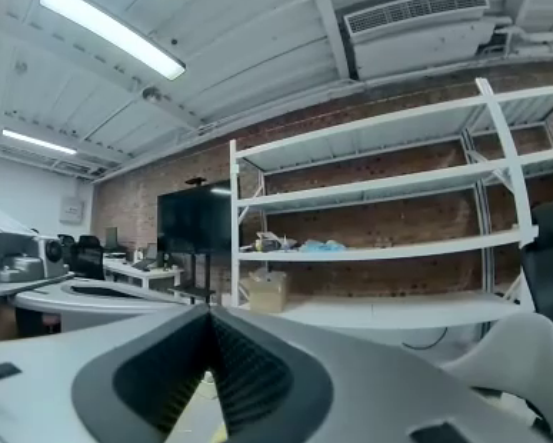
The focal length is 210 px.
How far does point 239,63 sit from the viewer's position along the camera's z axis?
1.646 m

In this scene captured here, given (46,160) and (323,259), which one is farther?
(46,160)

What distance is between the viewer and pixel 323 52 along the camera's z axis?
1646mm

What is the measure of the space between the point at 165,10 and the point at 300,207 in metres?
1.882

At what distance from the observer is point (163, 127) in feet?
8.068

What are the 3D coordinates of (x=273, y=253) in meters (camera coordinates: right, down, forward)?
(-0.016, 0.213, 1.454)

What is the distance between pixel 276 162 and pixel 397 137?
0.973 m

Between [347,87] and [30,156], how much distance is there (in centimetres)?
504.6

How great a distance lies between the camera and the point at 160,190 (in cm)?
266.6

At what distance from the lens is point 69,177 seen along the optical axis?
3104 mm

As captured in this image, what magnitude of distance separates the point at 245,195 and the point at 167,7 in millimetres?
1780

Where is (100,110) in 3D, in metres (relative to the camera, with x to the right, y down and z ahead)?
(-2.039, -1.321, 1.785)

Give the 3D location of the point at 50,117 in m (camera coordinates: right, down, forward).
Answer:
(-2.818, -1.303, 1.569)

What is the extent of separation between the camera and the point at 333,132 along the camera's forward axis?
4.398 ft

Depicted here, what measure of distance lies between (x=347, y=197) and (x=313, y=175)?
457 millimetres

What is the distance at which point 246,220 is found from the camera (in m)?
2.120

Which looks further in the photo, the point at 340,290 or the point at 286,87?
the point at 286,87

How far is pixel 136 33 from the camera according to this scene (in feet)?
2.676

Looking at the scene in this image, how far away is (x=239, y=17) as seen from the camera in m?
1.167

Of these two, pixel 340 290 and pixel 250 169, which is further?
pixel 250 169

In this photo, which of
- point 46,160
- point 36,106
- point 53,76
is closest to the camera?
point 53,76

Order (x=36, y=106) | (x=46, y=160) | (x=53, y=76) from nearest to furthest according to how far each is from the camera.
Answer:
(x=53, y=76) < (x=36, y=106) < (x=46, y=160)

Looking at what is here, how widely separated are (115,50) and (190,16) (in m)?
0.747
